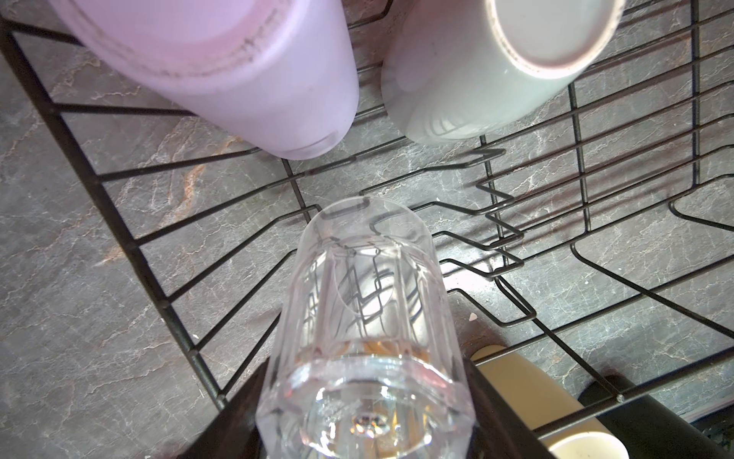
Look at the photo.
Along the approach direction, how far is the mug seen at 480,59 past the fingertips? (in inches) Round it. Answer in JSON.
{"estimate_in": 2}

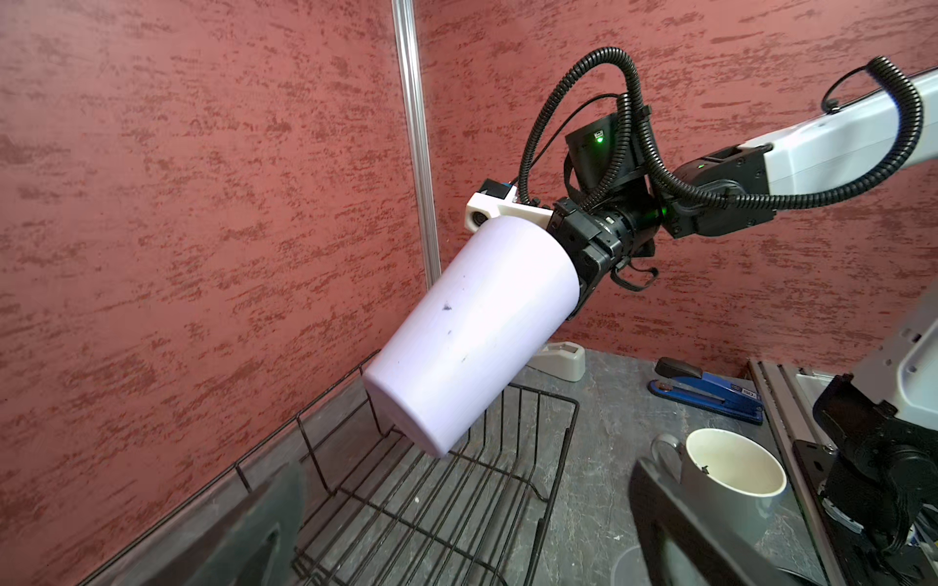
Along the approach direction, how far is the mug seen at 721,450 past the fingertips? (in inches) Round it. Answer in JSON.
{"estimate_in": 8}

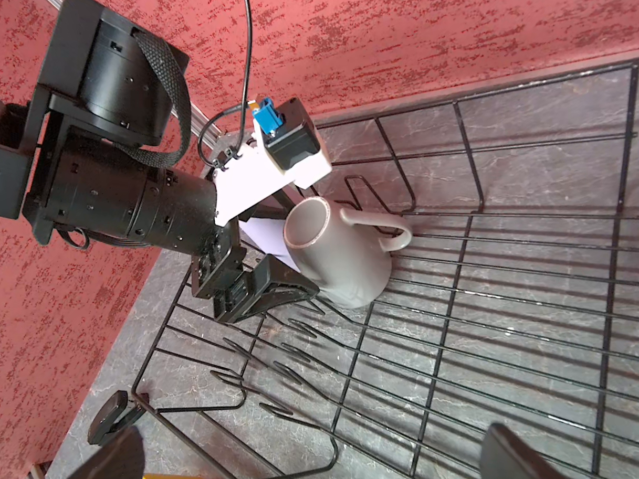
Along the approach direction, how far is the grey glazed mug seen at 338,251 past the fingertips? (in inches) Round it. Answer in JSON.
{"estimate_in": 9}

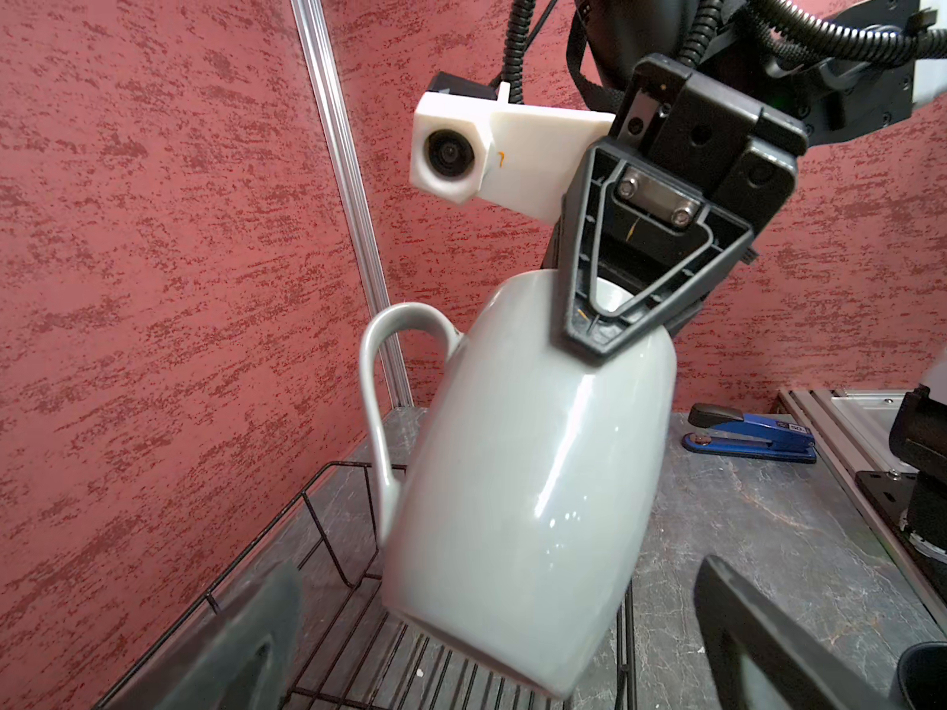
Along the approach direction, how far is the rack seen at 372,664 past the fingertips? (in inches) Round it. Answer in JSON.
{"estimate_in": 6}

